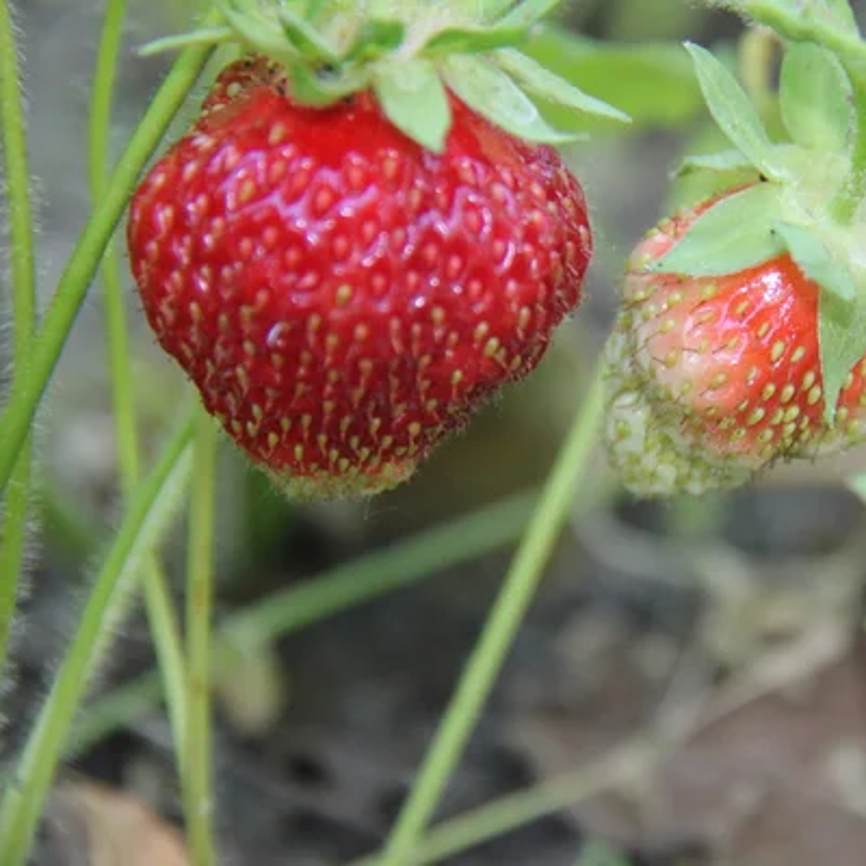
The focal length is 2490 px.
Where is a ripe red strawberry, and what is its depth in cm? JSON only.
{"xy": [349, 276], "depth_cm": 16.4}
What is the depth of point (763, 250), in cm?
17.6
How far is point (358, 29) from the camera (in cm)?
16.3
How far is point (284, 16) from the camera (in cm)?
16.0
